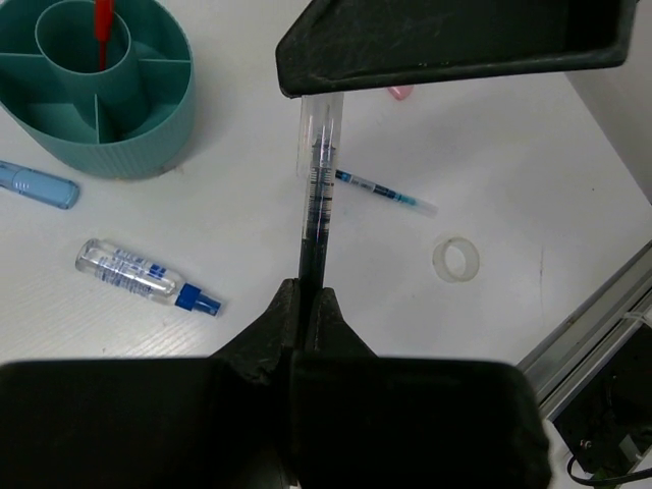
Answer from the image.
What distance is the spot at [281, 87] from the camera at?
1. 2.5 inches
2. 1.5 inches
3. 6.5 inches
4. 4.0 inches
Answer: 4.
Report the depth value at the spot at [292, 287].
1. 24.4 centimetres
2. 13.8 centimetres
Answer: 2.
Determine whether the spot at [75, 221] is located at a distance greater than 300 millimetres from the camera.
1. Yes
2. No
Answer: 1.
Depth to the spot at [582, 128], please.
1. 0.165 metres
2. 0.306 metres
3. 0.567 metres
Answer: 3.
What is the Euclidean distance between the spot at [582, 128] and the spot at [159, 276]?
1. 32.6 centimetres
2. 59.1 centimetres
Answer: 2.
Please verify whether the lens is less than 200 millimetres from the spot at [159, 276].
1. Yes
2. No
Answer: 2.
